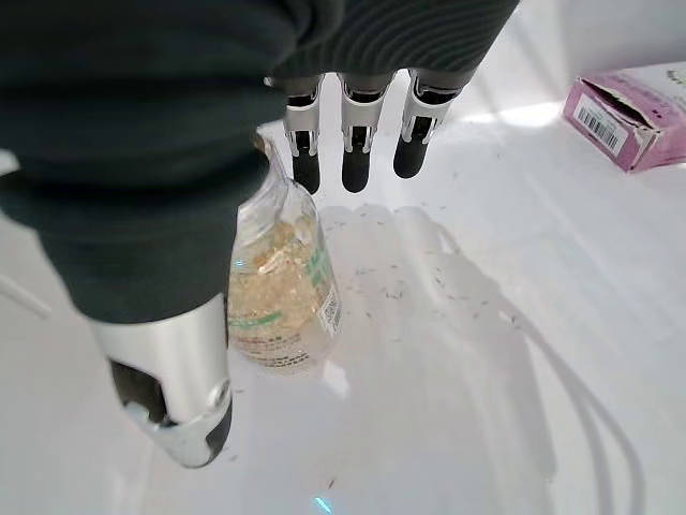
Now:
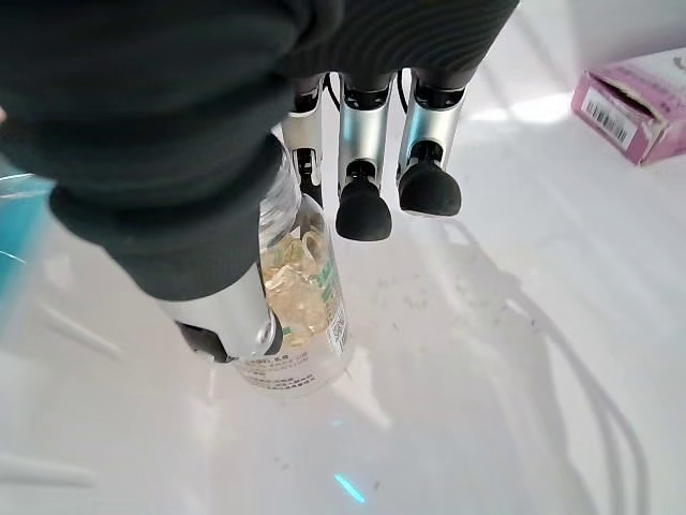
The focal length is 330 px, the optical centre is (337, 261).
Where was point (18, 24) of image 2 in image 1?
on the gripper
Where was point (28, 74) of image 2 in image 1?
on the gripper
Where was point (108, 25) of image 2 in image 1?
on the gripper
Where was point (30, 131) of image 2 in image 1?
on the gripper
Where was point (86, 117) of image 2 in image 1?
on the gripper
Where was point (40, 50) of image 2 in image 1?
on the gripper
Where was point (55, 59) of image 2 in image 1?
on the gripper
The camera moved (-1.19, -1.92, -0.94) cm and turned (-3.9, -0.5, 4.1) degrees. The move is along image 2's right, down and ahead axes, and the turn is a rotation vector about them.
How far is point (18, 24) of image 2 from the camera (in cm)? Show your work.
In image 1: it moves with the camera, so can't triangulate
Estimated depth ≈ 3.2 cm
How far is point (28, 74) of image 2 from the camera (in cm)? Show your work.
In image 1: it moves with the camera, so can't triangulate
Estimated depth ≈ 3.2 cm
